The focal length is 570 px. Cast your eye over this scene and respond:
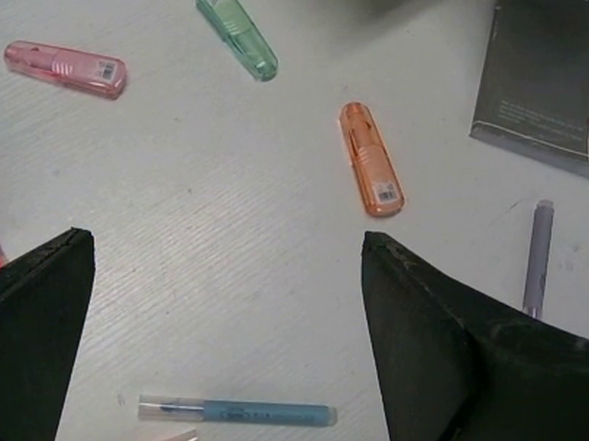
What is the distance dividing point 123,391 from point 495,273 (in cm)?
25.9

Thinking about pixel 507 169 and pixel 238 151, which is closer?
pixel 238 151

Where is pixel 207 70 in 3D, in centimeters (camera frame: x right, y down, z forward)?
(-6.4, -11.1, 41.0)

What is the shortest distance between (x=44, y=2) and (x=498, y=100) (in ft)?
1.15

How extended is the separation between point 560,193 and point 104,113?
0.34 metres

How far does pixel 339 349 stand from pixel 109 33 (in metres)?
0.28

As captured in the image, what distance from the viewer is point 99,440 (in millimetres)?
331

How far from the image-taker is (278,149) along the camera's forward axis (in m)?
0.40

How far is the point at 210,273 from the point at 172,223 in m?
0.04

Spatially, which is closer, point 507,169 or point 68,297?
point 68,297

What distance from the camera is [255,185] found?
15.45 inches

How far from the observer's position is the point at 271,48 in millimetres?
425

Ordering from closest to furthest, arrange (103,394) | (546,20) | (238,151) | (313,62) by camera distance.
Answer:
(103,394) < (238,151) < (313,62) < (546,20)

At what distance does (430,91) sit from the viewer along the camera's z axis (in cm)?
44.1

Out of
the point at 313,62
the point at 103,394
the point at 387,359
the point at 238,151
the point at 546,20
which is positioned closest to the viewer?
the point at 387,359

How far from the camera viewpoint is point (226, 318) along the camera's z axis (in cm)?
36.5

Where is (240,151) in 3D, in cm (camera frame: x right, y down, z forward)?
(-3.8, -4.9, 39.8)

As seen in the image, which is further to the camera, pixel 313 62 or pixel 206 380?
pixel 313 62

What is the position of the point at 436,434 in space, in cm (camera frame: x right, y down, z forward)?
(2.2, 3.4, 9.4)

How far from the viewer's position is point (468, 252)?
0.41 metres

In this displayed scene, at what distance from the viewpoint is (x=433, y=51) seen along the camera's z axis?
452mm

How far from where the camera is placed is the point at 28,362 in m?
0.10

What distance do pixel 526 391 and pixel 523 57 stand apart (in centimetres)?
44.6
